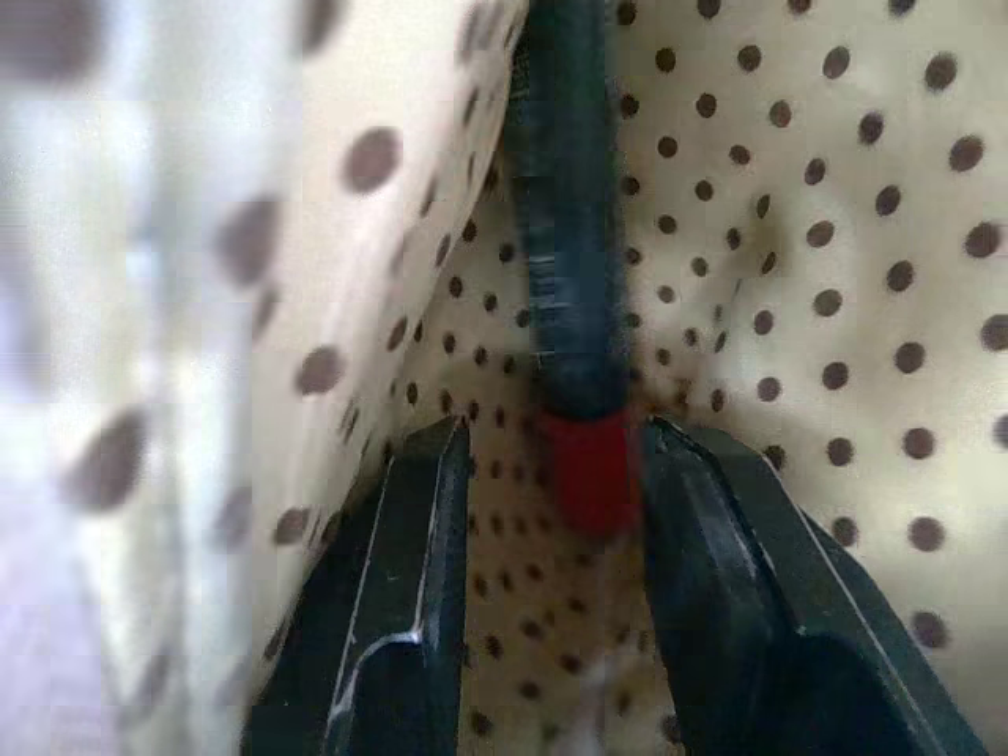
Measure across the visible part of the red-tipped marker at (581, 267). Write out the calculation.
Real size: about 1.5 cm
Edge pixels: (530, 271), (622, 264)
Apparent size = sqrt((622 - 530)^2 + (271 - 264)^2) = 92 px
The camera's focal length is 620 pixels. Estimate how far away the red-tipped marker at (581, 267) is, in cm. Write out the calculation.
Distance = focal length * real size / apparent size = 620 * 1.5 / 92 = 10.1 cm
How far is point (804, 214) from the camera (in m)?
0.09
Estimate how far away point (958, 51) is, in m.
0.08
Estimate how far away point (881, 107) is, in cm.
8.6
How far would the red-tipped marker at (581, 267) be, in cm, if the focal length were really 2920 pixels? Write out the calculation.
Distance = focal length * real size / apparent size = 2920 * 1.5 / 92 = 47.6 cm
